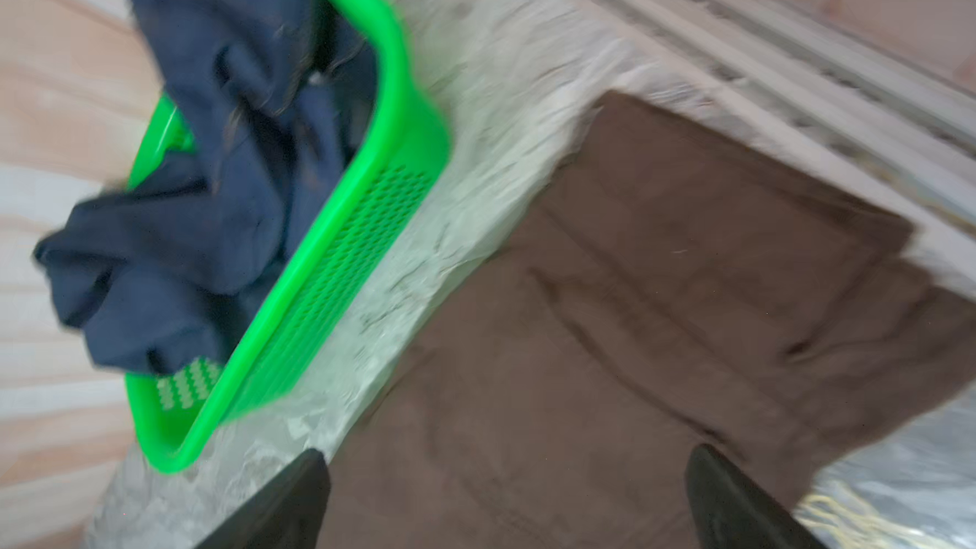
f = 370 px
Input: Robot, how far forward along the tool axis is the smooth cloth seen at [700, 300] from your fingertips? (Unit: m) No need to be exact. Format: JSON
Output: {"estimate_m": 0.10}
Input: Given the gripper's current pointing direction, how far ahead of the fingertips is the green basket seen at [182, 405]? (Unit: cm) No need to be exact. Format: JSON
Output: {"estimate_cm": 18}
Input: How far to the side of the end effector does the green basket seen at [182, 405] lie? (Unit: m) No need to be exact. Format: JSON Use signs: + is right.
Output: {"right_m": -0.28}
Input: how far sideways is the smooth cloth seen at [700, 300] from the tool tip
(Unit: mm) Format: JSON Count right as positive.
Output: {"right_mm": 105}
